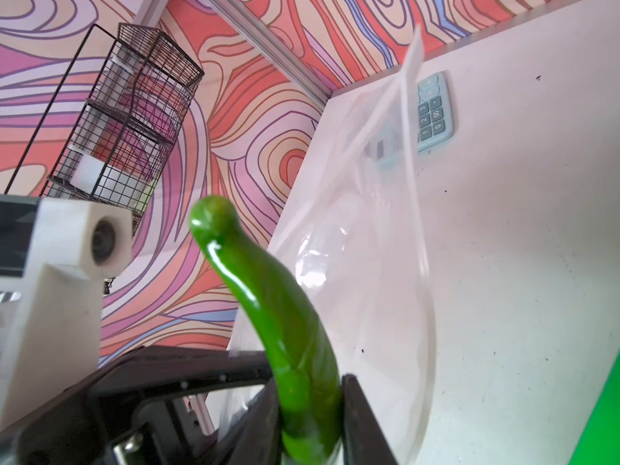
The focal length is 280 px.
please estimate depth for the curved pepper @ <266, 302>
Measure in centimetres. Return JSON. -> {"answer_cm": 7.2}
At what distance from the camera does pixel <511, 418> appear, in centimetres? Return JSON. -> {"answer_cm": 22.0}
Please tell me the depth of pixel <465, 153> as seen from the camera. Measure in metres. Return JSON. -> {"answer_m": 0.336}
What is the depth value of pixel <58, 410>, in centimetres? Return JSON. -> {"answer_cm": 9.5}
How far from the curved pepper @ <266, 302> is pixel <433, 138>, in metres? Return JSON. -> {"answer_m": 0.365}
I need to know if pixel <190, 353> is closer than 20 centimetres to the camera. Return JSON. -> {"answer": true}
